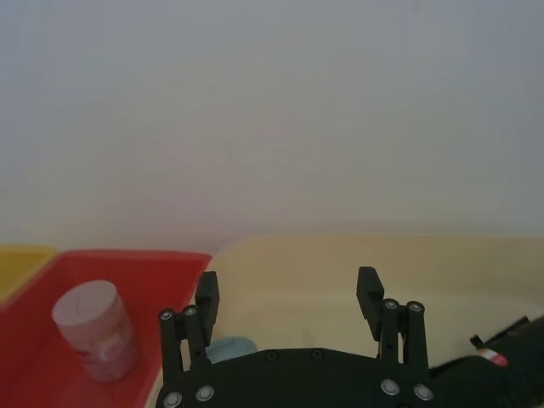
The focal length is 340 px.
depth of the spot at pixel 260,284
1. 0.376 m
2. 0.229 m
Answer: 1. 0.376 m
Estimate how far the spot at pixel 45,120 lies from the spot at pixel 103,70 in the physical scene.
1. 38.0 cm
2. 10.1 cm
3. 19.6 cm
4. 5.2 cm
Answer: 2. 10.1 cm
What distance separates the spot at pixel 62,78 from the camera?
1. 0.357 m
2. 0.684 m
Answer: 1. 0.357 m
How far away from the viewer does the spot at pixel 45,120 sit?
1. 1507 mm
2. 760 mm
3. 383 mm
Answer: 3. 383 mm
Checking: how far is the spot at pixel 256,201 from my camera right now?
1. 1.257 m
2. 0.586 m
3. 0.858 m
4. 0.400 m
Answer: 4. 0.400 m
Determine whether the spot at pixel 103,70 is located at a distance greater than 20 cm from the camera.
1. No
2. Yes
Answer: 2. Yes
